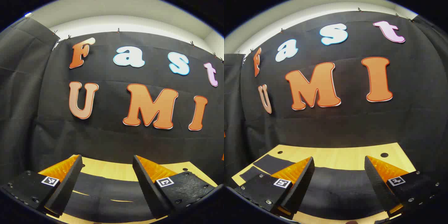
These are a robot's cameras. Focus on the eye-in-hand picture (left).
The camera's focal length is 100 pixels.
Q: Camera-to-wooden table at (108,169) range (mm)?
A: The camera is 635 mm from the wooden table at (108,169).
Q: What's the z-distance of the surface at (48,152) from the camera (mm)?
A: Looks like 755 mm.
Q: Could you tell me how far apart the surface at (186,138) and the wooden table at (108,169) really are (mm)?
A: They're about 652 mm apart.
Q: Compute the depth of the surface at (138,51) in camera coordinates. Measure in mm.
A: I'd estimate 574 mm.
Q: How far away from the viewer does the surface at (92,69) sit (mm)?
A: Close to 676 mm.
